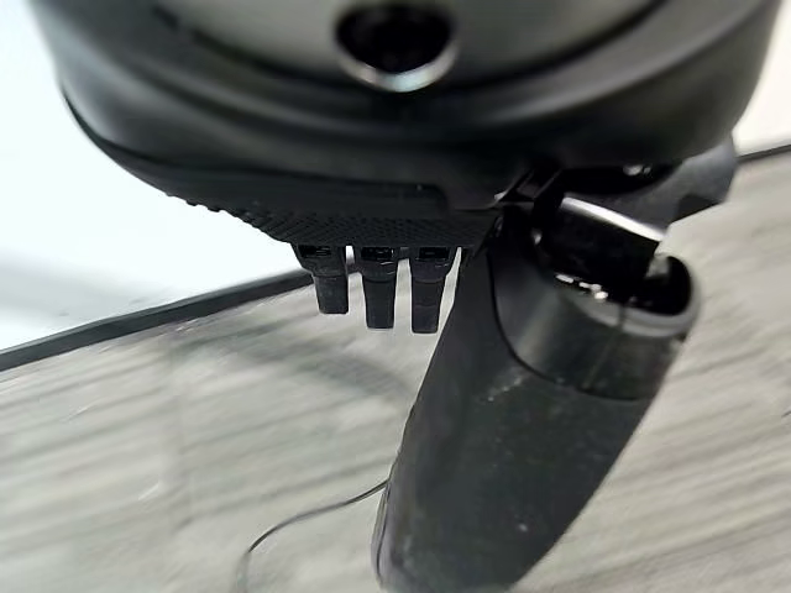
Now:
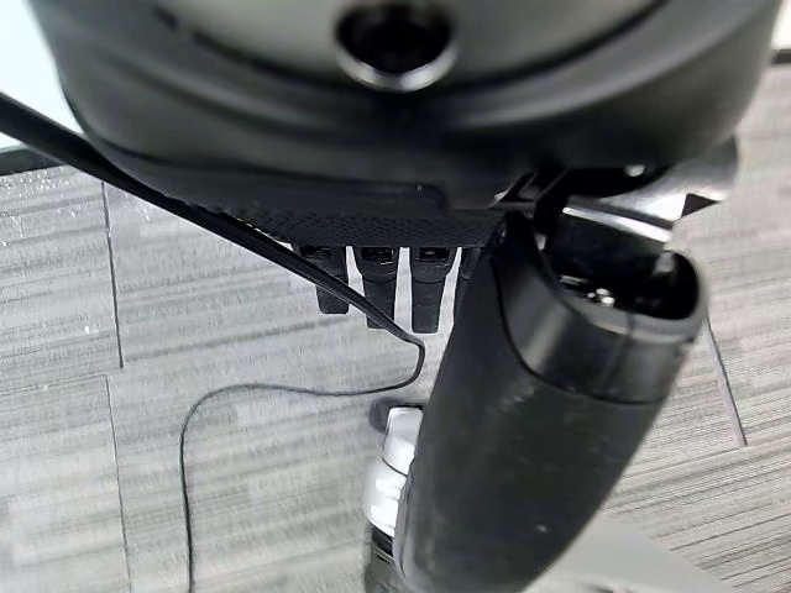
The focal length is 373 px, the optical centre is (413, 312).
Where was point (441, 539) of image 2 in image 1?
on the gripper
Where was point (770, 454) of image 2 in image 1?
out of view
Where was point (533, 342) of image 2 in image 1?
moved
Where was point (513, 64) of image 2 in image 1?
on the gripper
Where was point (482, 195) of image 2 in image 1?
on the gripper
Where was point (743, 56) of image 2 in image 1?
on the gripper
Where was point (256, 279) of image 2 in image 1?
[309, 418]
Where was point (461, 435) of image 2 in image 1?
on the gripper
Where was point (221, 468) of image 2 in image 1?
out of view
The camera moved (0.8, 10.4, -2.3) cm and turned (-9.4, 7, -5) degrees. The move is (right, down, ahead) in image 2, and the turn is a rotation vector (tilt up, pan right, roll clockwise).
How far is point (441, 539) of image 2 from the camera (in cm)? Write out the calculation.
Match in image 1: it moves with the camera, so can't triangulate
Estimated depth ≈ 7.2 cm
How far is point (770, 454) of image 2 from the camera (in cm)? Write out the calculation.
Match in image 1: out of view, so can't triangulate
Estimated depth ≈ 62.5 cm
